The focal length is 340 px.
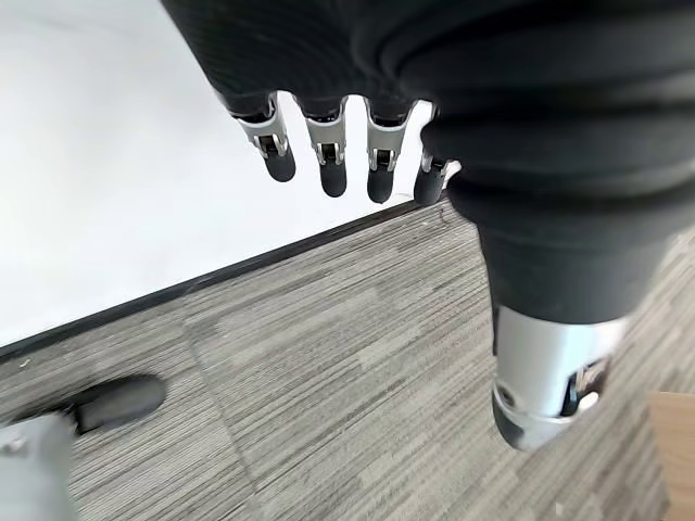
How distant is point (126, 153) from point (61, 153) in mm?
30

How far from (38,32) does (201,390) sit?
50.5 centimetres

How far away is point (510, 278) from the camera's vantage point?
0.225 ft

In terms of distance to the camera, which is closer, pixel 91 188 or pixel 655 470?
pixel 91 188

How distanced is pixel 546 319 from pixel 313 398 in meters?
0.60

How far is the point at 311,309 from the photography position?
0.65m

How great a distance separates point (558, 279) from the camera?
0.203 feet

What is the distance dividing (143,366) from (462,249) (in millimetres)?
719

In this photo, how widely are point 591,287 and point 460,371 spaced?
787mm

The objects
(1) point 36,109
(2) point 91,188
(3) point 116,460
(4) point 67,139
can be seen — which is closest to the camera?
(1) point 36,109

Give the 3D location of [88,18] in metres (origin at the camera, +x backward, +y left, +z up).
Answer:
(-0.139, 0.110, 0.108)

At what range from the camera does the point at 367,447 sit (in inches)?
25.54

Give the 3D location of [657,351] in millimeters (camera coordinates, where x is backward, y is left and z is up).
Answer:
(-1262, -1118, -266)

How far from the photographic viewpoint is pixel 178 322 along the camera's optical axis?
0.54 m

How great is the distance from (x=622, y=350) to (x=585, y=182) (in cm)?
141.7

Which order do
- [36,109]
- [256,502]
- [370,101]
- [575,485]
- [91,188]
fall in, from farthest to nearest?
[575,485] > [256,502] > [91,188] > [36,109] > [370,101]

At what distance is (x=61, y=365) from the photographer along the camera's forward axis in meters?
0.47

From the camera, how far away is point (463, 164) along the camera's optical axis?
0.209ft

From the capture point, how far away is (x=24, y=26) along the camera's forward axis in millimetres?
130

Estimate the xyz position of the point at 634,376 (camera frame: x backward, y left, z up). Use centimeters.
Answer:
(-115.6, -94.5, -32.7)

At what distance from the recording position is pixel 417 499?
67.7cm

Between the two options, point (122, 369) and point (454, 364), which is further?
point (454, 364)

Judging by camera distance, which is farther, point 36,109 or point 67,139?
point 67,139
